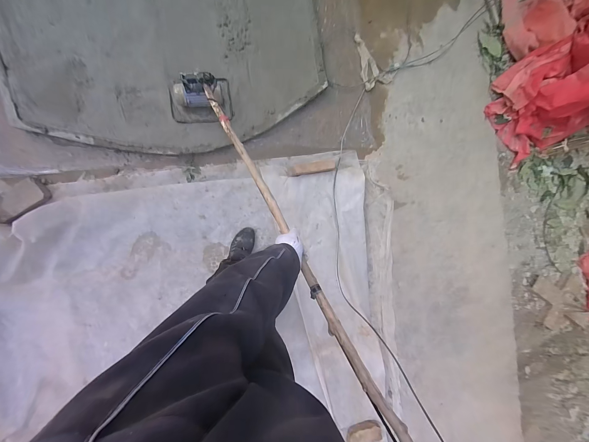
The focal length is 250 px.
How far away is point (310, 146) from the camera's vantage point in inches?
51.97

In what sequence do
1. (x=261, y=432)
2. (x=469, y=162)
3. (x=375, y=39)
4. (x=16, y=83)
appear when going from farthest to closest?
(x=469, y=162) > (x=375, y=39) > (x=16, y=83) > (x=261, y=432)

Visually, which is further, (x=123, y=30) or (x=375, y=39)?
(x=375, y=39)

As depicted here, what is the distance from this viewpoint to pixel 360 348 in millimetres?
1347

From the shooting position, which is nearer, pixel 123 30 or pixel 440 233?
pixel 123 30

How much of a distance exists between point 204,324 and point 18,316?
1.444m

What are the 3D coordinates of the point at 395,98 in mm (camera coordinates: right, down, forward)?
(532, -641, 1317)

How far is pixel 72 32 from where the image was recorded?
0.976 m

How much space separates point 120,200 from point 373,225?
127.5cm

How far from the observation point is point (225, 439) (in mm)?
174

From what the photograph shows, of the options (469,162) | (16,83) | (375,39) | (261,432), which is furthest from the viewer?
(469,162)

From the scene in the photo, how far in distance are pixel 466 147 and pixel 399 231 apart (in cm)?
59.7

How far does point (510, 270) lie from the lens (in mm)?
1530

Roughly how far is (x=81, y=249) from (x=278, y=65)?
1.209m

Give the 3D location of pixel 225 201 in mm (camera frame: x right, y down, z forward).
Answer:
(-338, -95, 1231)

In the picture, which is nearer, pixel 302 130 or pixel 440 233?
pixel 302 130

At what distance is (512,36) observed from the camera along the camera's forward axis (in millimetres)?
1241

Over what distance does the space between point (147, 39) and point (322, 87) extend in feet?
2.552

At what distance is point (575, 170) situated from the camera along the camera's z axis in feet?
4.831

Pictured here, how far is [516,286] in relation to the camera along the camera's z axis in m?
1.547

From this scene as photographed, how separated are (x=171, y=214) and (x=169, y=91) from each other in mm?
547

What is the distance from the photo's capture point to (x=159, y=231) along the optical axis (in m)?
1.192

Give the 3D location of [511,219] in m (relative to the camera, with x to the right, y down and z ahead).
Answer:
(1.282, -0.009, 1.485)
